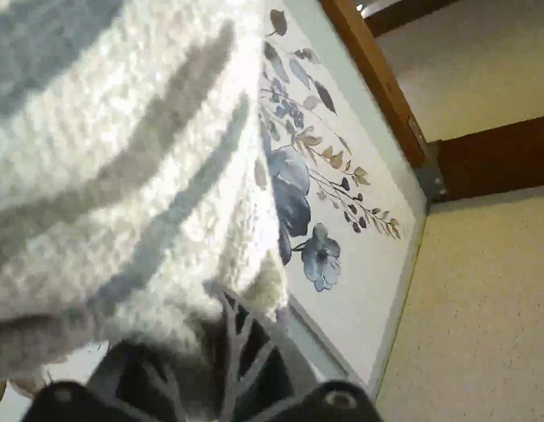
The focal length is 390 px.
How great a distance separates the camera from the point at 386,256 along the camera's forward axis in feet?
5.233

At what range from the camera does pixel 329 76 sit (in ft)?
4.943

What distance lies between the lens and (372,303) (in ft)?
4.784

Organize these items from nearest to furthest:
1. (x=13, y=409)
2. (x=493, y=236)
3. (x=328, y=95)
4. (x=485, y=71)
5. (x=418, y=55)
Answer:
(x=13, y=409) < (x=328, y=95) < (x=493, y=236) < (x=485, y=71) < (x=418, y=55)

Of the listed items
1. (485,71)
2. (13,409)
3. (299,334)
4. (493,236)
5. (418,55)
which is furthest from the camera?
(418,55)

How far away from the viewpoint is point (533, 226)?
1.678m

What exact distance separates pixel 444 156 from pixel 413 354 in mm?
1011

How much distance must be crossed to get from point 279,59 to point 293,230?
1.875ft

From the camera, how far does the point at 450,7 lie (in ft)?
14.328

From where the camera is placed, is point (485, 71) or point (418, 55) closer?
point (485, 71)

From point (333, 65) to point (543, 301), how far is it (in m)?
1.191

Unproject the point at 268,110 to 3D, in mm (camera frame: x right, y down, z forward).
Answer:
(-3, -306, 1195)

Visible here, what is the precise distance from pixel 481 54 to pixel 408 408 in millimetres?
2863

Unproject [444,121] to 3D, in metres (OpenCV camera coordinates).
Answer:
(1.179, -0.600, 2.732)

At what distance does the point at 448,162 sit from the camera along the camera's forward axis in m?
2.012

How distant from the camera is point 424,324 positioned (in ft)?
5.312

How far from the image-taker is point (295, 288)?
3.767ft

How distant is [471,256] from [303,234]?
0.943 m

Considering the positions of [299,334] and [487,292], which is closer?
[299,334]

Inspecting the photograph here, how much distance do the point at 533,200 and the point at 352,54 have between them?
3.415 feet

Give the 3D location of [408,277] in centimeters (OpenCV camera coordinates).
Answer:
(60.5, 29.1, 177.3)

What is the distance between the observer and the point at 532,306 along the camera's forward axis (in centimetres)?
142.8

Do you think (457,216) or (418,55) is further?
(418,55)
